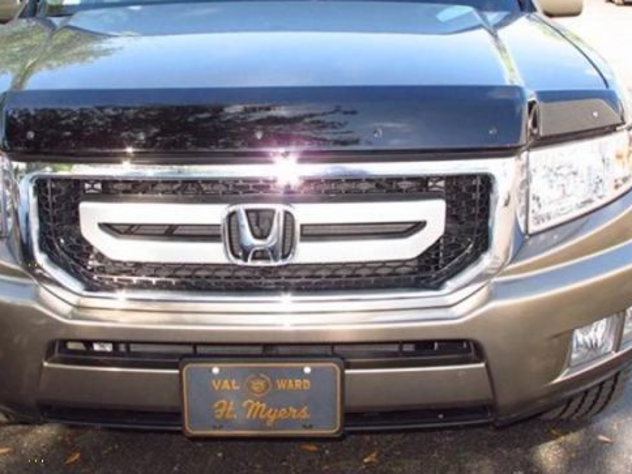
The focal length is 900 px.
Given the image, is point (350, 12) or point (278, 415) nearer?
point (278, 415)

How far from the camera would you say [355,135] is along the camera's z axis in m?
2.10

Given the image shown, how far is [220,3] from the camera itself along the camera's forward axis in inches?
125

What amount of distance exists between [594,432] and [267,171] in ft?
5.76

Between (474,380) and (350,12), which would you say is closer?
(474,380)

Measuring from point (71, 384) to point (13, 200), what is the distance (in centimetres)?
48

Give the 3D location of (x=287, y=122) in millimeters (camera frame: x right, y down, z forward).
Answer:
(-66, -269, 2099)

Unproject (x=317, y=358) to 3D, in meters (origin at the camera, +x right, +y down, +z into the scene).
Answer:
(0.00, 0.29, 2.16)

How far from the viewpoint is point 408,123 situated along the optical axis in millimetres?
2105

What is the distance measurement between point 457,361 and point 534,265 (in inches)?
11.9

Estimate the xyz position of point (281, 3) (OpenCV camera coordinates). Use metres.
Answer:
(-0.12, -0.82, 3.12)

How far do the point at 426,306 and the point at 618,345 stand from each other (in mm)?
606

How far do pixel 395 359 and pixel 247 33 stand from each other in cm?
106

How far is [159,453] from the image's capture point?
9.99 feet

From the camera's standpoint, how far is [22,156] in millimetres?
2179

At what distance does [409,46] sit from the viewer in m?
2.51

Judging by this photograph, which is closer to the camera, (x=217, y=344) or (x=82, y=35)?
(x=217, y=344)

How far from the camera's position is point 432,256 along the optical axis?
224 centimetres

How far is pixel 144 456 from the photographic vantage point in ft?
9.94

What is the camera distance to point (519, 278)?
7.29ft

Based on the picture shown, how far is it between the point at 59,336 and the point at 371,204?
0.82 metres
